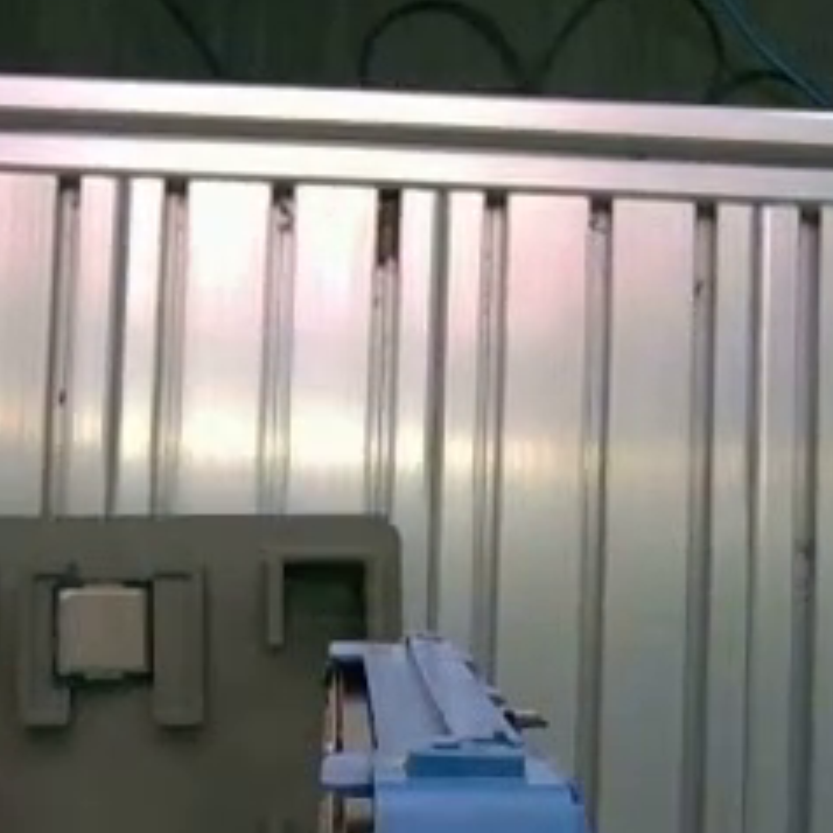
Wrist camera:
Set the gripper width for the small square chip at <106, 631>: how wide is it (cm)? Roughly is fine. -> 3
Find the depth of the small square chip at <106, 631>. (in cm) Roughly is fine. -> 49
